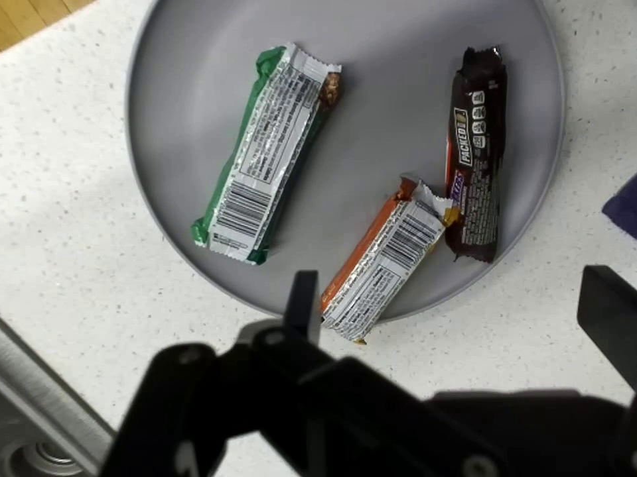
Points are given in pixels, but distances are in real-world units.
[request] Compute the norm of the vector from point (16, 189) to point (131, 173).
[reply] 0.071 metres.
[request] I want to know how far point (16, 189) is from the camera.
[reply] 0.319 metres.
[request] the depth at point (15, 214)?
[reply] 0.327 metres.
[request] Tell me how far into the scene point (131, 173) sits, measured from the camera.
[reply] 0.317 metres.
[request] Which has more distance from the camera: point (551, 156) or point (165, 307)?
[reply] Point (165, 307).
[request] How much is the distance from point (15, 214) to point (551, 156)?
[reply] 0.346 metres.
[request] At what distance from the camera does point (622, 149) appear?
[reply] 0.317 metres.
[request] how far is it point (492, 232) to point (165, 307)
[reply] 0.235 metres.
